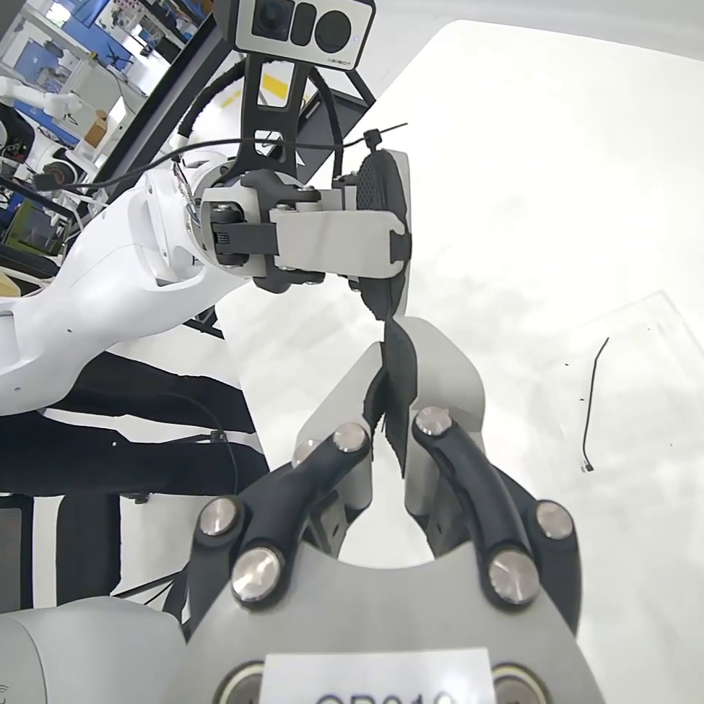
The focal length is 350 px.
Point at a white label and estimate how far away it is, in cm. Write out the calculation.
Position in the image: (458, 676)
Endpoints: (263, 676), (491, 676)
Size in pixels = 491 - 263 = 228 px
Real size: about 3.3 cm
Distance = focal length * real size / size in pixels = 350 * 3.3 / 228 = 5.1 cm
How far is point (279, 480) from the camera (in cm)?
7.4
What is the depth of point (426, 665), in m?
0.049
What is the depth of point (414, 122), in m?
0.472
